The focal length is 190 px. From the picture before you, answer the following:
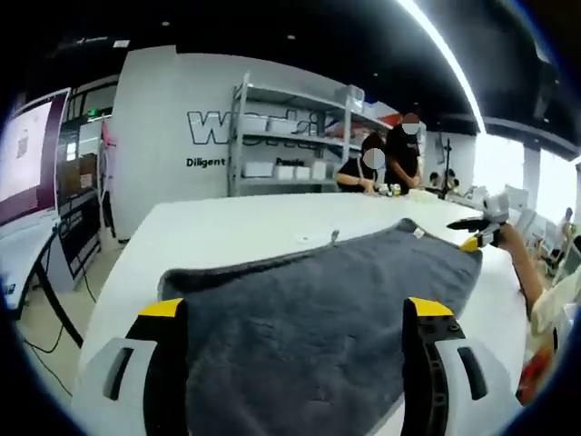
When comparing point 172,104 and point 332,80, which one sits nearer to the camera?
point 172,104

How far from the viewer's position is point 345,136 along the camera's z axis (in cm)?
248.5

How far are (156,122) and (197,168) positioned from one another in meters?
0.881

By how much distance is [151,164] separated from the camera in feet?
6.090

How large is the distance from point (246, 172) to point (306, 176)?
0.871 metres

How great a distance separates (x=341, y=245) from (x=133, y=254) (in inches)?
19.67

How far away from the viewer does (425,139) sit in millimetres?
4226

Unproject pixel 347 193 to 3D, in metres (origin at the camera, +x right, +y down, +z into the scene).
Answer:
(0.367, -0.169, 1.293)

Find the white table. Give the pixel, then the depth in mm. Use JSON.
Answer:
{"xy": [245, 222], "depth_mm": 597}

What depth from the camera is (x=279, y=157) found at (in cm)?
280.9

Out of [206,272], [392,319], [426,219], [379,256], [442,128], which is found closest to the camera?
[392,319]

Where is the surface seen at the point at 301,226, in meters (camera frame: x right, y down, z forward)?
(0.024, 0.025, 0.592)

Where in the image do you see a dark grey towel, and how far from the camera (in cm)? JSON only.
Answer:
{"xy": [318, 291], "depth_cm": 28.8}

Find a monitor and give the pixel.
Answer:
[27, 150]

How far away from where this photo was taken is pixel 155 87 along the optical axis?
1.536 metres

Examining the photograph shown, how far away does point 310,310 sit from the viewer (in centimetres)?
24.5

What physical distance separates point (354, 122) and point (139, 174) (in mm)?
3553

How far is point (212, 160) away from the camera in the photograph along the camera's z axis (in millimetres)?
2336

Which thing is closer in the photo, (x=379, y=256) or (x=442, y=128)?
(x=379, y=256)

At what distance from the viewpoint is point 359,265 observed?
365 millimetres
